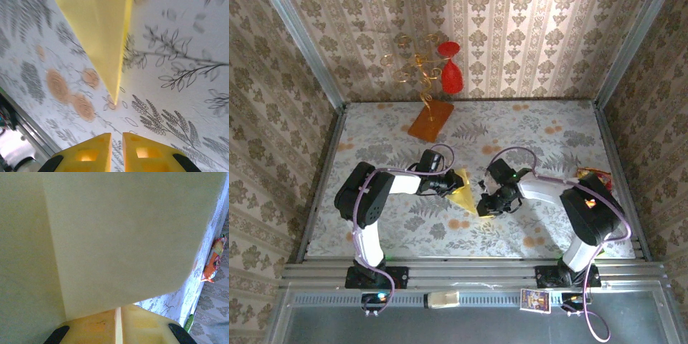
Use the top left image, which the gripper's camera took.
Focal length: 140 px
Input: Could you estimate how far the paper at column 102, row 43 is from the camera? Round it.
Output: 4 inches
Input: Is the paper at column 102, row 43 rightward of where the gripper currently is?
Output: no
